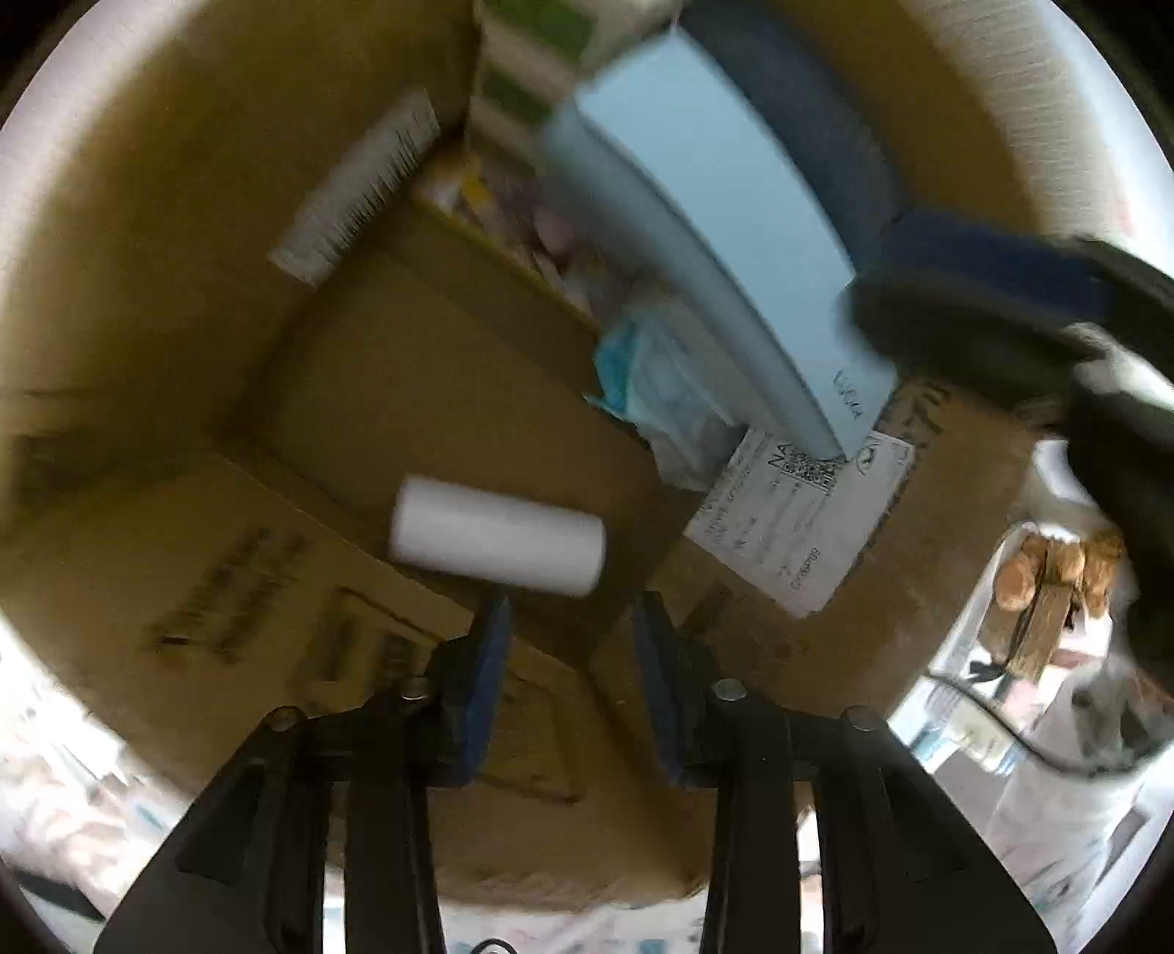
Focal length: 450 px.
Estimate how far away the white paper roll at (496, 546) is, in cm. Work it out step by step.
True span: about 4.4 cm
Edge pixels: (489, 582), (508, 496)
Apparent span = sqrt((508 - 489)^2 + (582 - 496)^2) = 88 px
Distance = focal length * true span / apparent span = 450 * 4.4 / 88 = 22.5 cm
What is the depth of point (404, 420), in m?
0.212
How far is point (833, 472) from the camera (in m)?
0.162
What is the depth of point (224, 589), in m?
0.113
